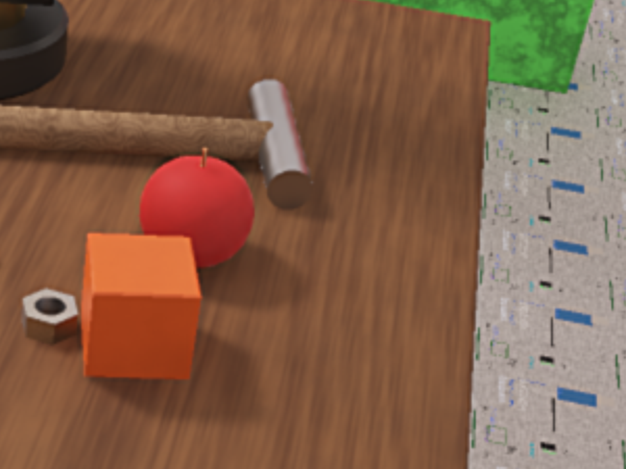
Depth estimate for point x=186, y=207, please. 76.7 centimeters
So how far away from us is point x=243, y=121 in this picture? 89.5 centimeters
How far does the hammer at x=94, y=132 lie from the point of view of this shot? 87.1 centimeters
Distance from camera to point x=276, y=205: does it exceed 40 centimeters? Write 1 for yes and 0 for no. 1
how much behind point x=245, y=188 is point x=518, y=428 111.1 centimeters
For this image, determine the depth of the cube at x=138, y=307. 69.0 centimeters
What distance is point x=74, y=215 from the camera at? 82.7 centimeters
